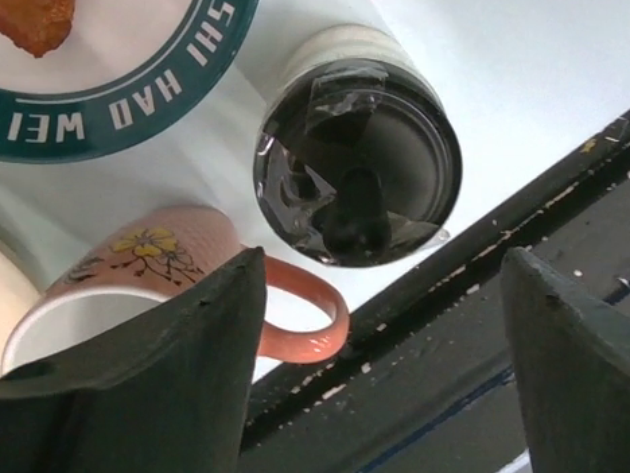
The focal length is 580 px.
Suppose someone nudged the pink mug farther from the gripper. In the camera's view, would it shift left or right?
Left

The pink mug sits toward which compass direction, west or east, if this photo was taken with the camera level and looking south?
East

